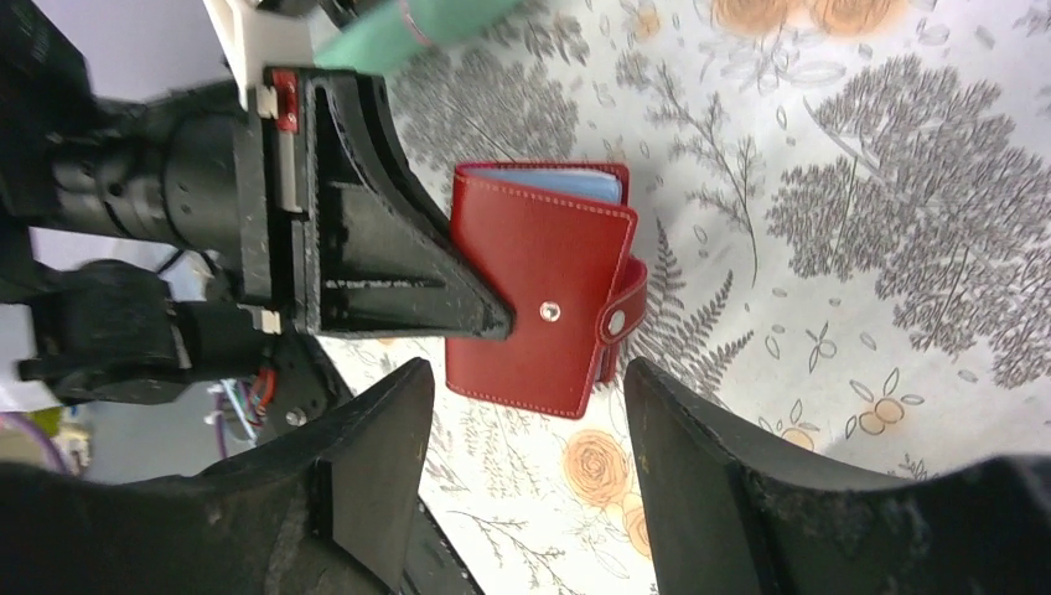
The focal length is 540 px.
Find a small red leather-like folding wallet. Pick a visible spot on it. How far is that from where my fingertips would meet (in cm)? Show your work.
Where the fingertips would meet: pixel (527, 369), depth ≈ 14.9 cm
Small red leather-like folding wallet: pixel (545, 222), depth ≈ 21.6 cm
Forward = object depth - fingertip depth = 21.6 - 14.9 = 6.7 cm
Right of the fingertips ≈ 0.7 cm
Down from the fingertips ≈ -5.1 cm
Total distance = √(forward² + right² + down²) = √(6.7² + 0.7² + (-5.1)²) = 8.4 cm
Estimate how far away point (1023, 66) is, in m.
0.186
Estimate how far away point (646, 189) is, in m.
0.263
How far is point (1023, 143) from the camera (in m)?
0.186
